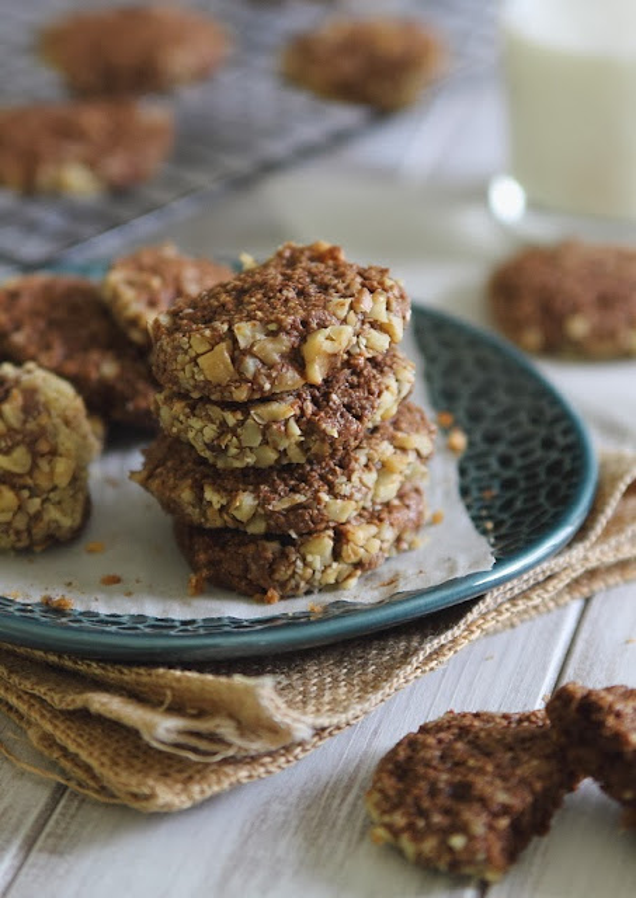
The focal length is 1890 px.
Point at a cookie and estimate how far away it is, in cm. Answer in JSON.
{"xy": [289, 481], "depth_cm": 38.8}
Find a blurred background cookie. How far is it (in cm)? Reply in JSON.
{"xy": [365, 61], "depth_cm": 68.0}
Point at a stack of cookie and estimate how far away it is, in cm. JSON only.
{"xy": [288, 425], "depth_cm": 37.9}
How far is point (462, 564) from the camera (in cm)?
40.3
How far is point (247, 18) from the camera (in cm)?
79.1
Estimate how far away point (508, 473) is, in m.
0.440
